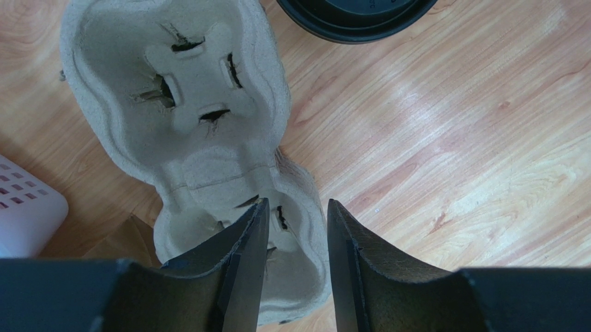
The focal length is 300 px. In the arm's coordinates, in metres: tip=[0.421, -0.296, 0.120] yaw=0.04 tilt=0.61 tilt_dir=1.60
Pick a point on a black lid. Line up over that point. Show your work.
Black lid: at (345, 21)
Spot straight below the gripper: (298, 192)
Gap right in the image: about 0.031 m
Gap up in the image: about 0.102 m
Image right, in the arm's axes = (cos(yaw), sin(yaw)) = (cos(0.04), sin(0.04)) = (0.999, 0.040)
Image up, in the arm's axes = (-sin(yaw), cos(yaw)) = (-0.040, 0.999)
Move = gap right * image right + gap up * image up = 0.031 * (0.999, 0.040) + 0.102 * (-0.040, 0.999) = (0.027, 0.103) m
Target = tip + move = (0.421, -0.296) + (0.027, 0.103) = (0.448, -0.193) m
Length of the move = sqrt(0.027^2 + 0.103^2) = 0.106 m
Lined up before moving (within 0.02 m)? 0.106 >= 0.02, so no
